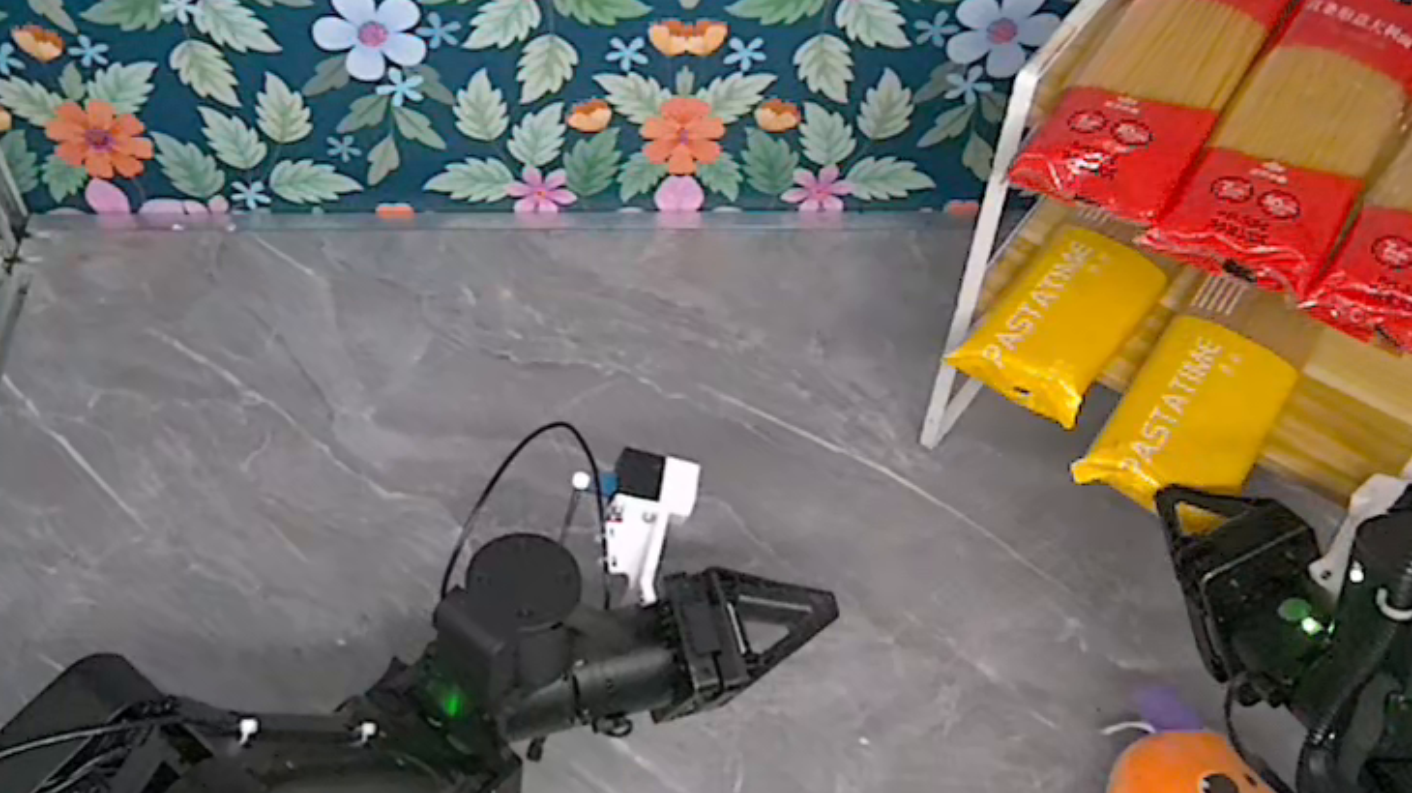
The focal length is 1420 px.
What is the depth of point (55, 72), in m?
1.151
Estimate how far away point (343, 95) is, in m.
1.171
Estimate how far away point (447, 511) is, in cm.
105.4
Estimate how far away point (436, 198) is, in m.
1.258
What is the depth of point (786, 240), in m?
1.228
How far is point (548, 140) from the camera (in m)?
1.208
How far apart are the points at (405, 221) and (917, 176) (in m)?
0.452
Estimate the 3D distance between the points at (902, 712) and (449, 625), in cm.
40.3
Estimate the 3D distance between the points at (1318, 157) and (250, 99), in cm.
79.9
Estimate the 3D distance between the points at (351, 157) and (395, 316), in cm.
15.2
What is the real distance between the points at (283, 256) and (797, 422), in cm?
46.2
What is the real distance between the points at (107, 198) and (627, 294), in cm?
47.7
